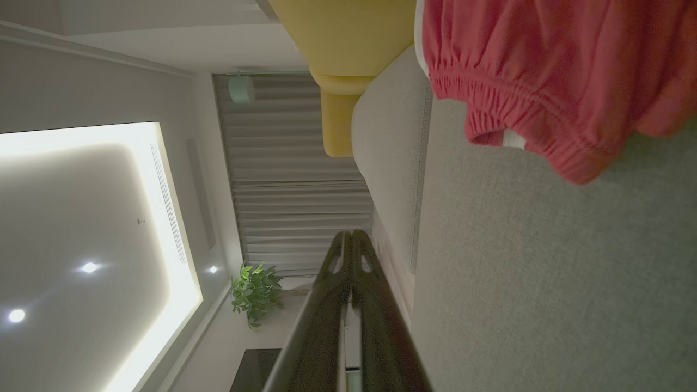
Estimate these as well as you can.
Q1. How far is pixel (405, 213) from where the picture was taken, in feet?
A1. 2 ft, roughly.

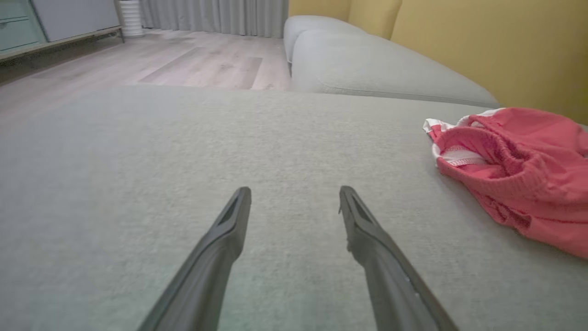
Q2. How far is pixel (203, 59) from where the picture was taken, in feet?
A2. 6 ft, roughly.

